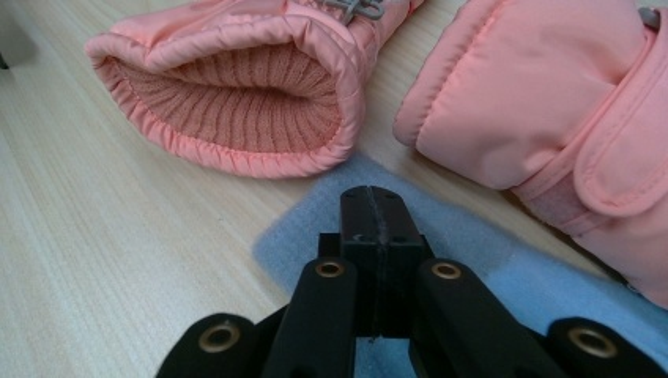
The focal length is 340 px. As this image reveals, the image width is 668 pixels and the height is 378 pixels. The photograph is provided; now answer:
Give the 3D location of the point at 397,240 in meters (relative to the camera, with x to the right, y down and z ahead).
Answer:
(0.014, 0.012, 0.077)

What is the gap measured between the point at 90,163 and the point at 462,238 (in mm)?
154

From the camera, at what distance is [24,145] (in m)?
0.157

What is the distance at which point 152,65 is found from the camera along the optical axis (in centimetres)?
10.3

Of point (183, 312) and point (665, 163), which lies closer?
point (665, 163)

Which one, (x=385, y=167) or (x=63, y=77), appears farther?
(x=63, y=77)

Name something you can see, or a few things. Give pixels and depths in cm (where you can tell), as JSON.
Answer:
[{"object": "pink padded gloves", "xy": [260, 87]}, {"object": "glove", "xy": [237, 87]}, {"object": "pale blue foam sheet", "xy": [481, 243], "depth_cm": 9.4}]

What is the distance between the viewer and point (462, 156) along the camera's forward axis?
106 mm

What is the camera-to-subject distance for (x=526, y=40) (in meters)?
0.092

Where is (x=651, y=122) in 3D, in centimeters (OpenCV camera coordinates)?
(7.8, -1.6, 8.4)

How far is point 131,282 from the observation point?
0.403 feet

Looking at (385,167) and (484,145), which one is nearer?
(484,145)

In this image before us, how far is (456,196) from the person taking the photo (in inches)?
5.07

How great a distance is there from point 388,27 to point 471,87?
0.217 ft

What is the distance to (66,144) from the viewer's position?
0.509 ft

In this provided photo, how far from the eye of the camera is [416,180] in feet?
0.436

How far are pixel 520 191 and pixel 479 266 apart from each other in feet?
0.103

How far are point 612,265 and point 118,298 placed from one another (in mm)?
161
